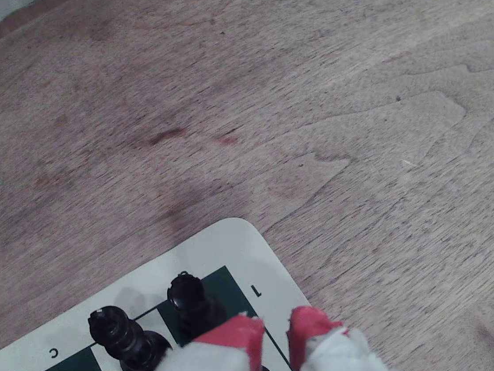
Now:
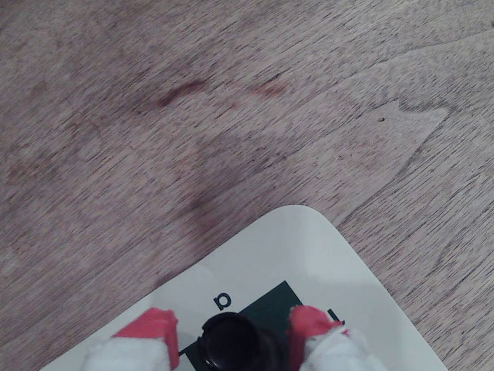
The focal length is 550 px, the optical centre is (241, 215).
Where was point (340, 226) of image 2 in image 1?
[264, 233]
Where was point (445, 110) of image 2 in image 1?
[347, 161]
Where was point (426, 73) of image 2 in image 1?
[337, 134]
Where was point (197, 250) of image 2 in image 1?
[169, 243]
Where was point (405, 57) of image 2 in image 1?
[325, 121]
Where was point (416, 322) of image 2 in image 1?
[309, 297]
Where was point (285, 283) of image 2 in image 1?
[224, 267]
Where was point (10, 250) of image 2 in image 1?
[35, 236]
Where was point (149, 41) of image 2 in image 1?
[145, 95]
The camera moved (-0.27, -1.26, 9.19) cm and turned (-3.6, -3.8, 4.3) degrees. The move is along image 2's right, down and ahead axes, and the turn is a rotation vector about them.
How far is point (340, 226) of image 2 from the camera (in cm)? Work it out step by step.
Match in image 1: (264, 233)
Lens distortion: small
With the camera's turn undone = (264, 233) rotated by (3.6, 3.8, -4.3) degrees = (301, 195)
Disparity in x = 301 - 340 = -39 px
Pixels from centre = 301 - 241 = 60 px
Depth = (focal length · move right - pixels from centre · move ahead) / disparity = (550 · (-0.27) - 60 · 9.19) / (-39) = (-148.5 - 551.4) / (-39) = -699.9 / (-39) = 17.9 cm
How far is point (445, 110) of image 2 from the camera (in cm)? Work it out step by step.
Match in image 1: (347, 161)
Lens distortion: too large to triangulate
Estimated depth ≈ 17.9 cm
